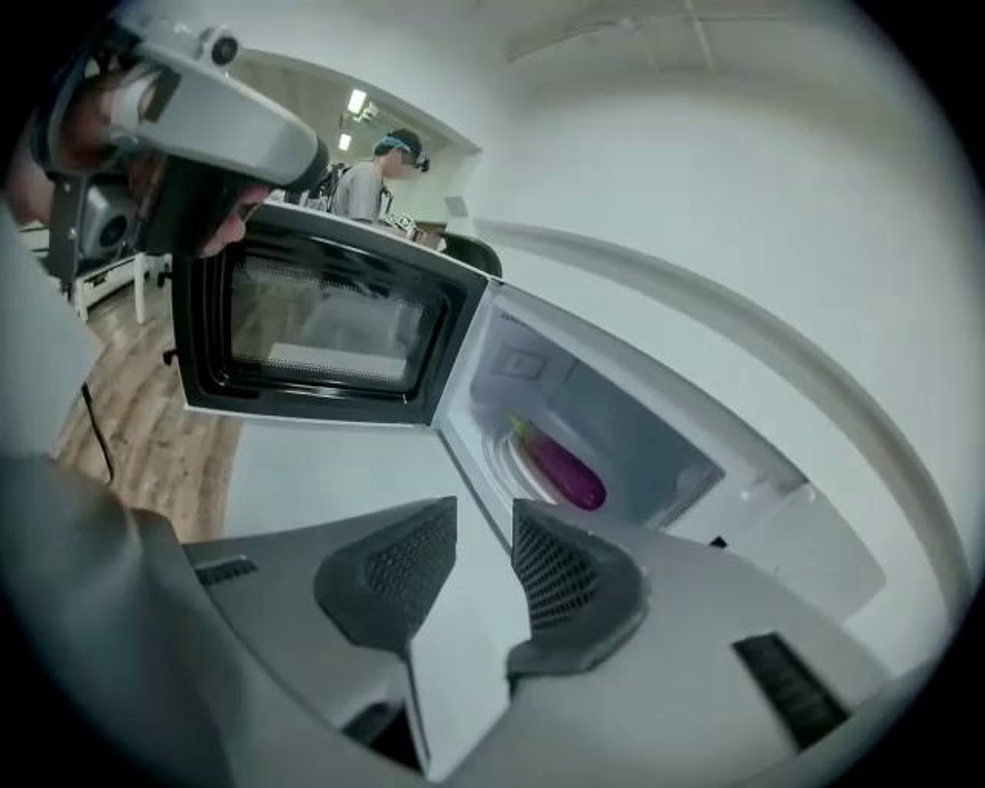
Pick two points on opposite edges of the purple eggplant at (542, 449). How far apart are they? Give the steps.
Actual size ≈ 17.6 cm
Opposite edges: (511, 418), (599, 506)
Apparent size = √((599 - 511)² + (506 - 418)²) = 124 px
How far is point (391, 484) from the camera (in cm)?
26.8
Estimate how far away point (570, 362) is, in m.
0.465
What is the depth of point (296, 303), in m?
0.200
